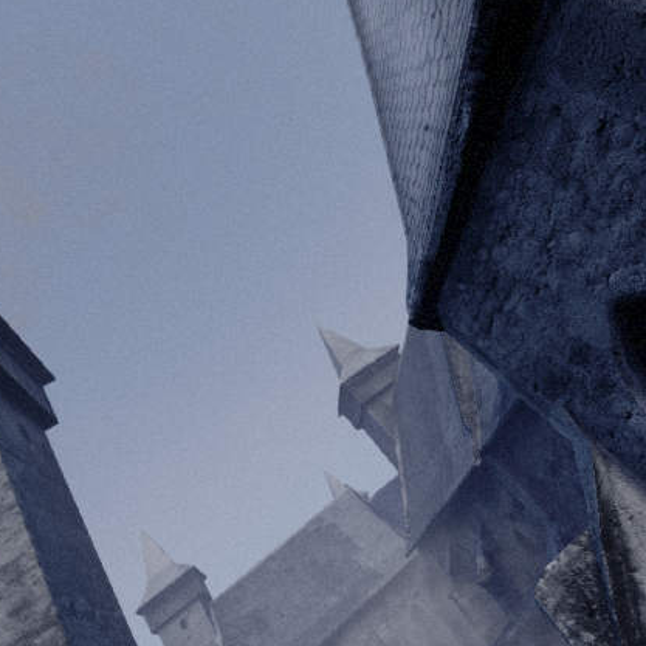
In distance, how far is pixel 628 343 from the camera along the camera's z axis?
10.3 feet

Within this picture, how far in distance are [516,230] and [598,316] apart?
68cm

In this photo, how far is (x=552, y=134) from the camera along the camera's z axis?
2.68 metres

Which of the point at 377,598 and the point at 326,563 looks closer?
the point at 377,598

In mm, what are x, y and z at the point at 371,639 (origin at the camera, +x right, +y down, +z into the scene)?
(2505, 17791, 30620)

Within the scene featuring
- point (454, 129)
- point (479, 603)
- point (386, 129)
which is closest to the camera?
point (454, 129)

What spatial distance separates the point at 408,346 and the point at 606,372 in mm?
19991

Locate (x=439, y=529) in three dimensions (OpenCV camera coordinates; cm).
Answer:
(447, 802, 2118)

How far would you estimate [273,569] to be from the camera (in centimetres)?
3550

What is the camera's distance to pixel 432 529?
21.9 m

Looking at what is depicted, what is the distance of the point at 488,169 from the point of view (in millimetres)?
3103

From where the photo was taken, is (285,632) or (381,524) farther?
(381,524)

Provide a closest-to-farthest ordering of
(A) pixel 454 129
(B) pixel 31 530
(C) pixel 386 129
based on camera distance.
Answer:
(A) pixel 454 129 < (C) pixel 386 129 < (B) pixel 31 530

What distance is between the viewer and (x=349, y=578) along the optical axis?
32.9 m

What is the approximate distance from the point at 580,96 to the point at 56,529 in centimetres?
1016

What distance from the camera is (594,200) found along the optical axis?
8.93 ft

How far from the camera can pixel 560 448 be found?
12.0m

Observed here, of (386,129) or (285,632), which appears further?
(285,632)

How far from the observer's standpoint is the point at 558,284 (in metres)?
3.19

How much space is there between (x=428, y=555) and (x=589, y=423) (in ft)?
77.0

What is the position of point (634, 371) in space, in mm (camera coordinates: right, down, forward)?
(1838, 259, 3212)

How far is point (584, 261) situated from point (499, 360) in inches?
47.0

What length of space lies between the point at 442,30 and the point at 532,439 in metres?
11.3
